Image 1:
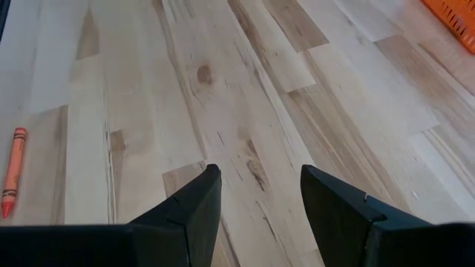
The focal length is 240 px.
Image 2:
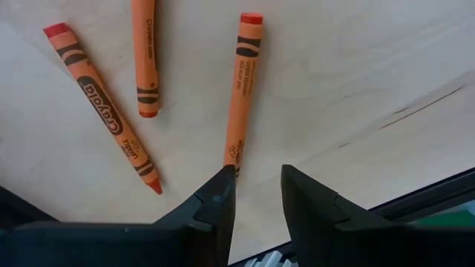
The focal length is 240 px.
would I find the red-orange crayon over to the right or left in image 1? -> Left.
